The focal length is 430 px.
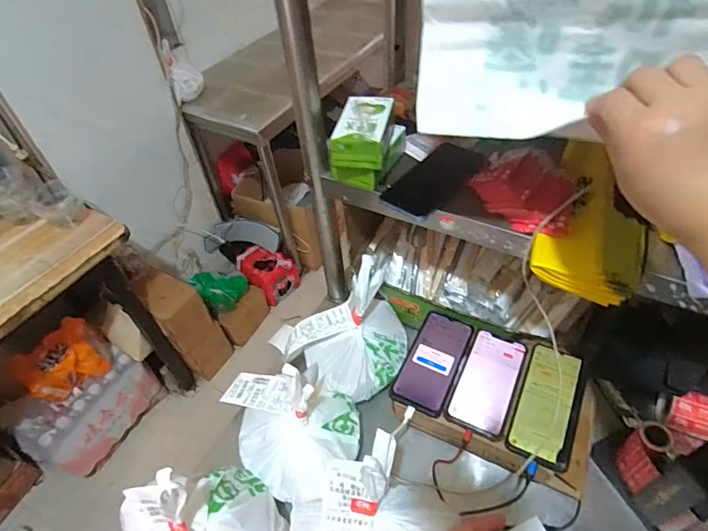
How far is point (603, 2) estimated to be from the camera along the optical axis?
0.989 ft

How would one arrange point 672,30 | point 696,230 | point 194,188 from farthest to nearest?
point 194,188 → point 672,30 → point 696,230

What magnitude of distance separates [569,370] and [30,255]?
1.215 meters

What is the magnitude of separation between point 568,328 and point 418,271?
25.5 centimetres

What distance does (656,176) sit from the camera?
27.5 cm

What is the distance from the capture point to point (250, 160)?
6.160 ft

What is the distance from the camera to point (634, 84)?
0.961 ft

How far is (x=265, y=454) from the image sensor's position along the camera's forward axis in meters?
0.610

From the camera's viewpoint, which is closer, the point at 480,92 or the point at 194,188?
the point at 480,92

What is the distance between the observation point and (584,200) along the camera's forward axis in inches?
21.30

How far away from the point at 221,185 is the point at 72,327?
80.5cm

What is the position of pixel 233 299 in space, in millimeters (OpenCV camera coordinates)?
(-456, 129, 1650)

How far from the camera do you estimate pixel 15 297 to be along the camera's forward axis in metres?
0.957

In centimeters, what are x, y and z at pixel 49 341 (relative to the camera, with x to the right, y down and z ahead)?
(-88.1, 22.0, 125.5)

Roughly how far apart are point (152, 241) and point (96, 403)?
53.9 centimetres

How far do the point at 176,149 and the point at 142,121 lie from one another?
5.21 inches

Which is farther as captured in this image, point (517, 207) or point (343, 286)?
point (343, 286)

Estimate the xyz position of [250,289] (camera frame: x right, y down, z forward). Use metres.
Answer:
(-0.434, 0.100, 1.819)

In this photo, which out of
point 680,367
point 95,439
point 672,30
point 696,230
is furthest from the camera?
point 95,439

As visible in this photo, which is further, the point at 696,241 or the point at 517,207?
the point at 517,207

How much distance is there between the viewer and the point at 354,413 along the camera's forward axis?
646mm

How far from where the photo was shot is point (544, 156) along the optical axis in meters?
0.568

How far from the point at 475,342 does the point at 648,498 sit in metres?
0.282
